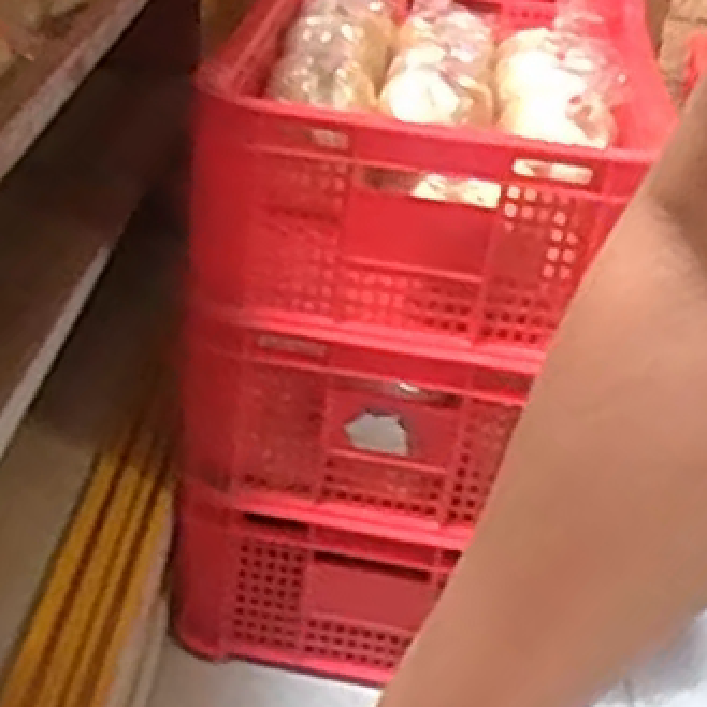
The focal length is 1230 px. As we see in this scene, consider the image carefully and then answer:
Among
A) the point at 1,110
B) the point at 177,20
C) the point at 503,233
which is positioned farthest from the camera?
the point at 177,20

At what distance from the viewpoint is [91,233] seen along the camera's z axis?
3.434 ft

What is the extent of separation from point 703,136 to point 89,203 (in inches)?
31.15

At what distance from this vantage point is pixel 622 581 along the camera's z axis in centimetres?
33.5

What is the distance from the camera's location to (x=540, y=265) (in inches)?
36.21

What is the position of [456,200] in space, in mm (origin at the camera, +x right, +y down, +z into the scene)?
(77, -115, 927)

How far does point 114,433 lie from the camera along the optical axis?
111.7 cm

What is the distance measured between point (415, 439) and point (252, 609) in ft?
0.746

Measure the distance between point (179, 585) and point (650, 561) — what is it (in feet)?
2.701

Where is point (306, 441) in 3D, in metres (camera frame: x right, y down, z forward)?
(-0.039, 0.072, 1.011)

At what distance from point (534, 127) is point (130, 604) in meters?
0.517

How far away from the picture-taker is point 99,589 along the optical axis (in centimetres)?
93.2

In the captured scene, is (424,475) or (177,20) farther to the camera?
(177,20)

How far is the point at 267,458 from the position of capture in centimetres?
101.9

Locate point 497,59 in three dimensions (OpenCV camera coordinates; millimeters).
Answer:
(135, -275, 1152)

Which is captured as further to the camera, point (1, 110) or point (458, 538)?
point (458, 538)

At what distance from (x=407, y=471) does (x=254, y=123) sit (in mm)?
322

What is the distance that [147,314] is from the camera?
1129 mm

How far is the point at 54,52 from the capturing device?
2.598ft

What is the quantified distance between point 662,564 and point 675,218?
0.297ft

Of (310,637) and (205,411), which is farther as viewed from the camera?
(310,637)

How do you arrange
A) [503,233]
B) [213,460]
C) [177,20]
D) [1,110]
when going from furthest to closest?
[177,20]
[213,460]
[503,233]
[1,110]

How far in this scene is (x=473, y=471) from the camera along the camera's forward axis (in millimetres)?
1012
